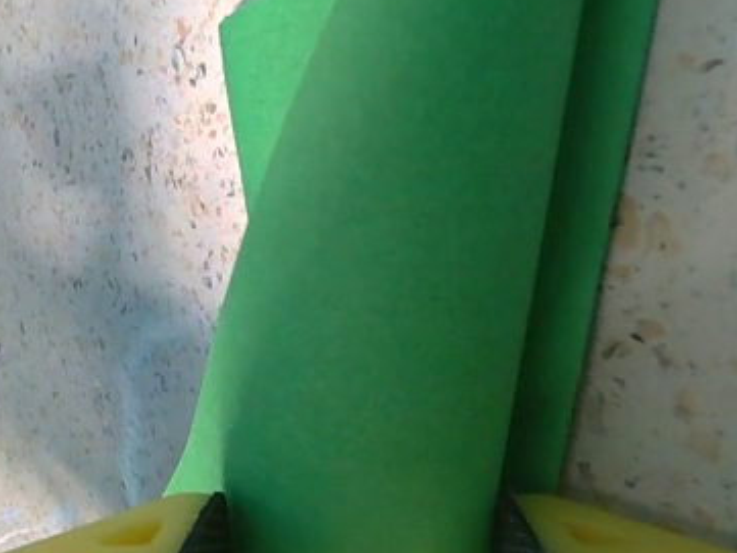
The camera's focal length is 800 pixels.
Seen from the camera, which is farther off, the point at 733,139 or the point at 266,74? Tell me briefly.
I'd go with the point at 266,74.
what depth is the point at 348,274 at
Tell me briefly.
Roughly 0.073 m from the viewpoint.
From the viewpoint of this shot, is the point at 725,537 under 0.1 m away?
yes
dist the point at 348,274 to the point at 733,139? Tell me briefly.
Roughly 0.036 m.
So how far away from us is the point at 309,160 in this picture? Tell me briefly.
Estimated at 0.073 m.
